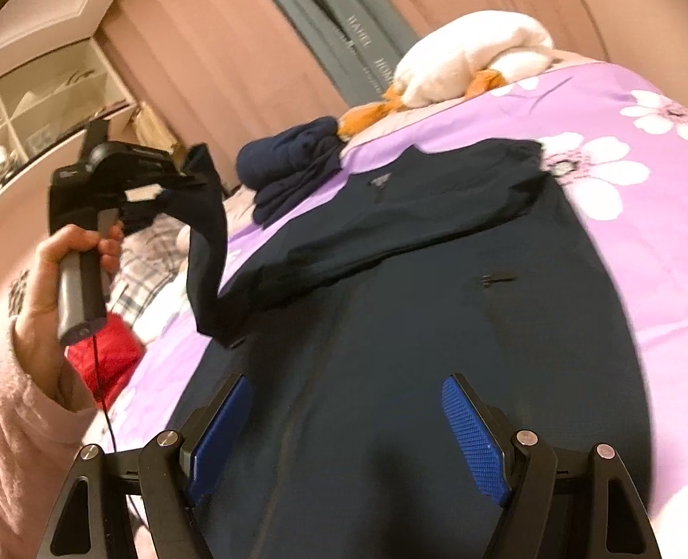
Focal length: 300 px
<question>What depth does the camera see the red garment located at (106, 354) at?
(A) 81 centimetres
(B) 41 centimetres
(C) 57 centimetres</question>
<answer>(C) 57 centimetres</answer>
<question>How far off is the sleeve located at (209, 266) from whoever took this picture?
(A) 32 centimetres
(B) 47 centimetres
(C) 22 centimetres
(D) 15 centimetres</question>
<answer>(A) 32 centimetres</answer>
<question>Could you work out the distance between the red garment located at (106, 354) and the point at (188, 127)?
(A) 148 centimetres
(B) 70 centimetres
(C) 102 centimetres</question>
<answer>(A) 148 centimetres</answer>
